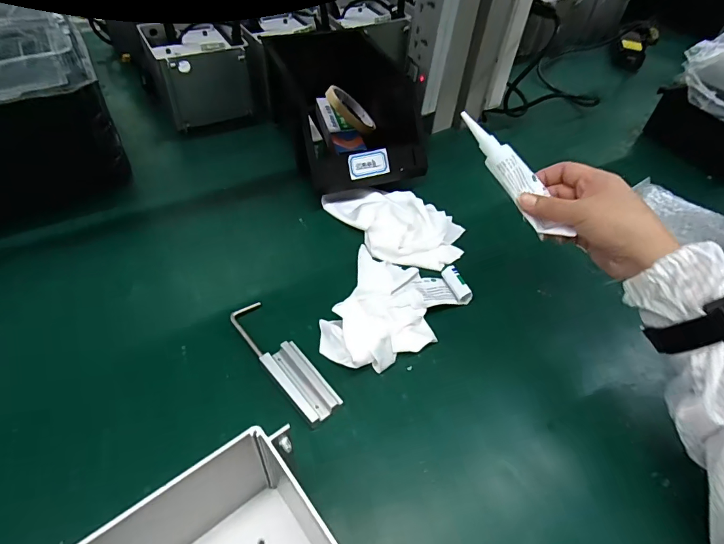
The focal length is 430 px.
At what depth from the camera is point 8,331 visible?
15.87 inches

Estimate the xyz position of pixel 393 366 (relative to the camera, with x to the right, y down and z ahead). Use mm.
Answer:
(30, 90, 410)

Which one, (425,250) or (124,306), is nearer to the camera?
(124,306)

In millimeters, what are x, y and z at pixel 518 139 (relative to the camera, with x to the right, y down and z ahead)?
(249, -211, 684)

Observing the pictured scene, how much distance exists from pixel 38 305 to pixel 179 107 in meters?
0.335

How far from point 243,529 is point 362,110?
0.570 metres

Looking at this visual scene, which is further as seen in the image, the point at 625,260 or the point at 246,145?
the point at 246,145

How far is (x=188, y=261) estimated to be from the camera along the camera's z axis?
484 millimetres

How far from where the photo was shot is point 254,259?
0.494 metres

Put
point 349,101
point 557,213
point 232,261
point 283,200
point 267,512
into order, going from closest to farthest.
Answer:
point 267,512 → point 557,213 → point 232,261 → point 283,200 → point 349,101

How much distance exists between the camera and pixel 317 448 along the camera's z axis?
356 mm

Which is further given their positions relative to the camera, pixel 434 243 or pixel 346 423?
pixel 434 243

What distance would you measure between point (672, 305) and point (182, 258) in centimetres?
46.5

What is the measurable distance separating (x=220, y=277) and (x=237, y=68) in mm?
330

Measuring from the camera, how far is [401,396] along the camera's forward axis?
39.2 cm

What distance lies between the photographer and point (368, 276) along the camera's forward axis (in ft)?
1.553

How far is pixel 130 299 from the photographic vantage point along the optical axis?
44.3 cm

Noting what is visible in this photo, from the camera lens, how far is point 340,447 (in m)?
0.360

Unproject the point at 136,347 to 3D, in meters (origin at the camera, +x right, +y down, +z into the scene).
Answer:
(-0.214, 0.072, 0.409)

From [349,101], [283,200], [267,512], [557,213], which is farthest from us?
[349,101]

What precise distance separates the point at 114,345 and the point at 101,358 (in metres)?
0.017

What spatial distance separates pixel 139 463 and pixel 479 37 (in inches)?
24.80

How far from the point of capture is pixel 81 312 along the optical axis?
420 millimetres
